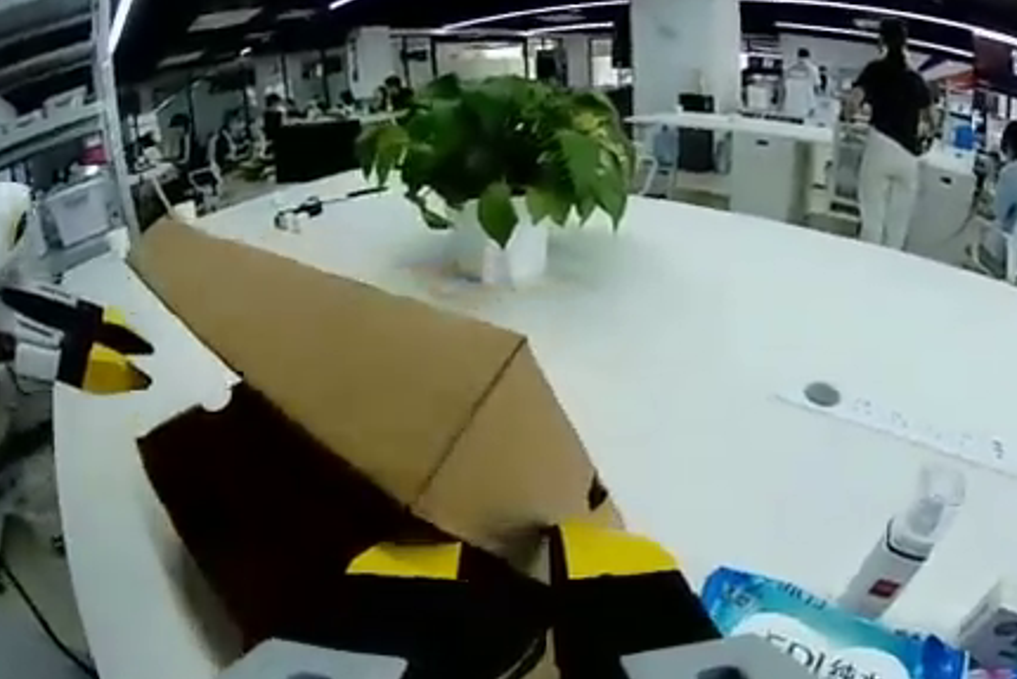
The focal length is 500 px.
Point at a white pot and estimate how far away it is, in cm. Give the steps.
Pixel: (512, 266)
Edges: (452, 242), (547, 242)
Span in the image = 547 - 452 = 95 px
True span ~ 13.5 cm
Depth = focal length * true span / span in the image = 500 * 13.5 / 95 = 71.1 cm
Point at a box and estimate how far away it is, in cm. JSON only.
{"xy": [457, 415], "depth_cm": 8.7}
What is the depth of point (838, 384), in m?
0.423
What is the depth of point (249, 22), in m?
5.053
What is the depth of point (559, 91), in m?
0.614
